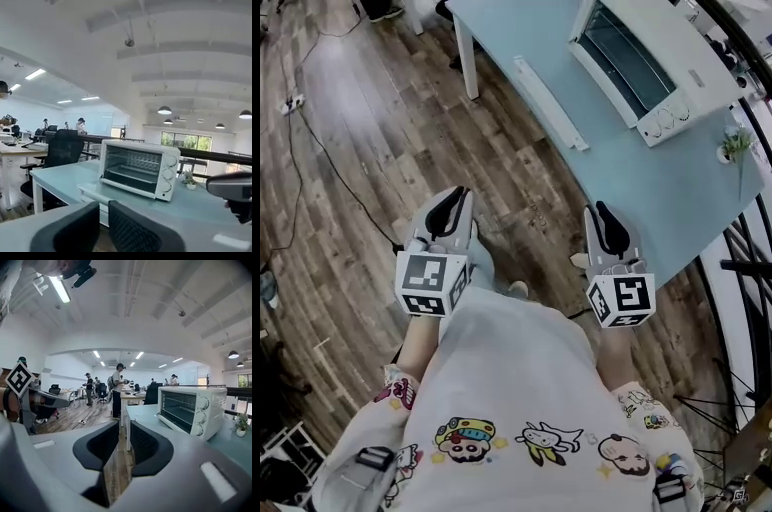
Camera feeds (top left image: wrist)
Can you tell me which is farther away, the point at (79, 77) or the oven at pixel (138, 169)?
point at (79, 77)
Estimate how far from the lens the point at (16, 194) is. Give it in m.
1.188
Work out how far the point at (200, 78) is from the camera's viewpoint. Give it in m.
3.974
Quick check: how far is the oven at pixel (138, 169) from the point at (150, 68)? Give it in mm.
4158
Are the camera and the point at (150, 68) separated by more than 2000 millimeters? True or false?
true
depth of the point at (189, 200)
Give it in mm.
550
